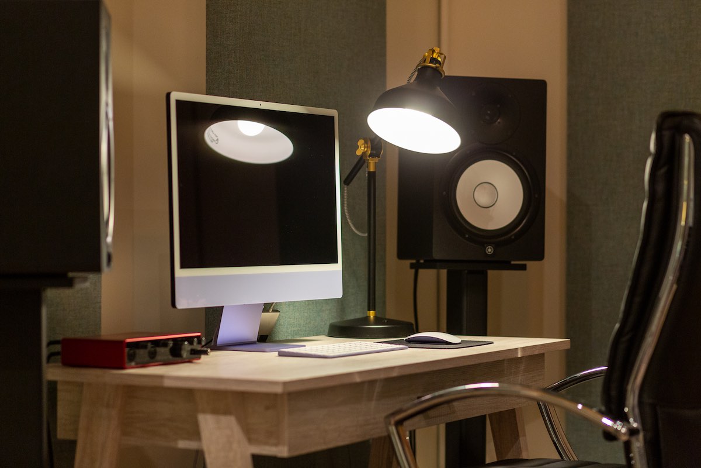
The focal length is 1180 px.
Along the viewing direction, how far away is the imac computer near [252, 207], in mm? 2104
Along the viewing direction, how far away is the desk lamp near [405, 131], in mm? 2339
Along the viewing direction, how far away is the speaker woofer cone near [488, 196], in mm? 2460
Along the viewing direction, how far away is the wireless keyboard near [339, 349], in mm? 2005
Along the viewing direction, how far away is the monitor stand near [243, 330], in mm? 2126
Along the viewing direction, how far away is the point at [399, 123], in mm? 2333
